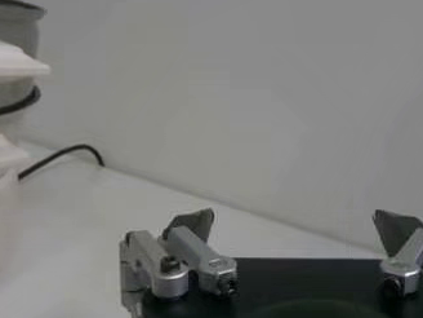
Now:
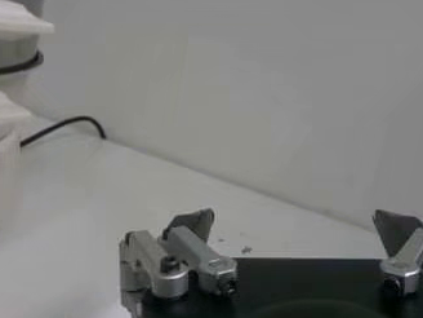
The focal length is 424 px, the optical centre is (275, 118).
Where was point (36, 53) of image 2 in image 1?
[33, 89]
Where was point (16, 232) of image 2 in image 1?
[16, 269]
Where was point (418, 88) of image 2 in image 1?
[414, 105]
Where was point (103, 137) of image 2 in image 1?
[102, 165]
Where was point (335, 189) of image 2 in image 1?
[336, 208]
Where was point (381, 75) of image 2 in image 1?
[376, 93]
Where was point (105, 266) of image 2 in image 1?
[106, 301]
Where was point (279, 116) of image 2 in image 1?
[276, 138]
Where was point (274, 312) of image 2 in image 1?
on the gripper
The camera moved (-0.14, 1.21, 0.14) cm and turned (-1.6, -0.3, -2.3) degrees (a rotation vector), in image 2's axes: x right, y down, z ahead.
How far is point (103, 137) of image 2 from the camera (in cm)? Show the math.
In image 1: (102, 165)
Lens distortion: small
Corrected for the turn = (102, 165) rotated by (1.6, 0.3, 2.3) degrees = (104, 146)
Shift in y = 146 − 137 = 9 px, too small to triangulate
Depth by eye ≈ 63.4 cm
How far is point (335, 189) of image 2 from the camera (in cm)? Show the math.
In image 1: (336, 208)
Lens distortion: small
Corrected for the turn = (336, 208) rotated by (1.6, 0.3, 2.3) degrees = (335, 198)
Shift in y = 198 − 189 = 9 px, too small to triangulate
Depth by eye ≈ 55.6 cm
